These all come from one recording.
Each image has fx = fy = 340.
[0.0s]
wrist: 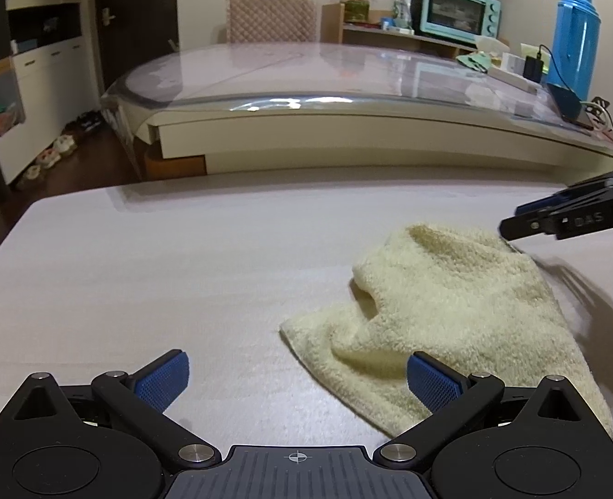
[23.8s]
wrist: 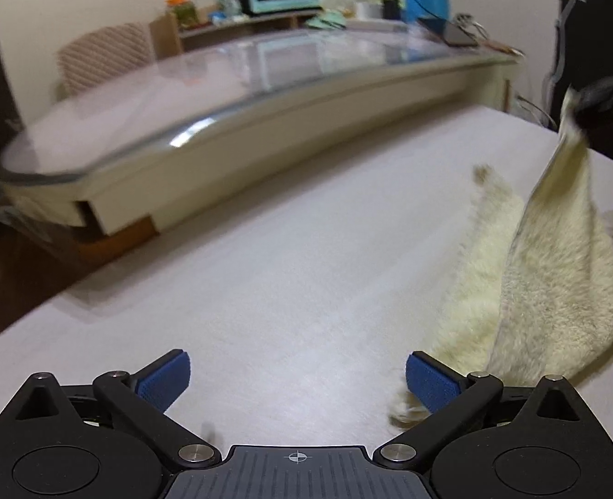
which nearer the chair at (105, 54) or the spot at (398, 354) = the spot at (398, 354)
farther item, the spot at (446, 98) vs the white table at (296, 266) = the spot at (446, 98)
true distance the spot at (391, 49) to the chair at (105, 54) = 132 cm
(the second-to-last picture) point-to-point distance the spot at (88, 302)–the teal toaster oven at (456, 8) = 186 cm
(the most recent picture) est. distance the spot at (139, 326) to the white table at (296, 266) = 12 cm
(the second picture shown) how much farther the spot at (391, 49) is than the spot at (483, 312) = 31 cm
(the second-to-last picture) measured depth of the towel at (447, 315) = 20 cm
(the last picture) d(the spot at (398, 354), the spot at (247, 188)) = 24 cm
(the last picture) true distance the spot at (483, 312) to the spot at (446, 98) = 45 cm
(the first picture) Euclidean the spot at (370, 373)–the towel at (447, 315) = 6 cm
